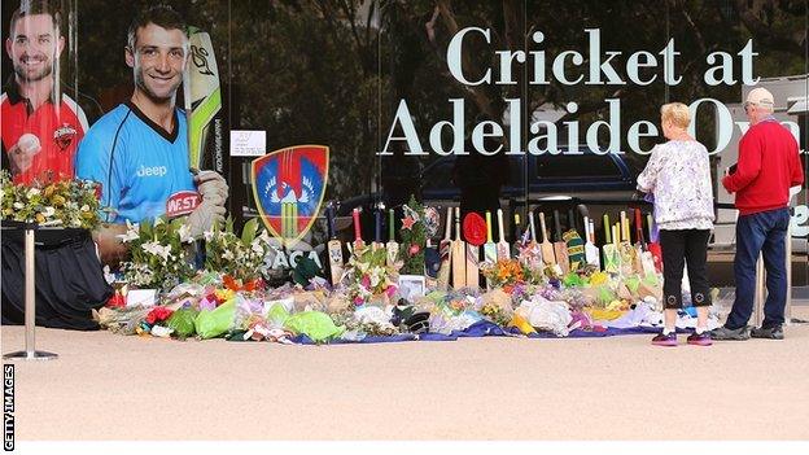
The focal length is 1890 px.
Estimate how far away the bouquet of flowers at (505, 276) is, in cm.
1482.0
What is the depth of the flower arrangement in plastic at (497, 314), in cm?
1383.6
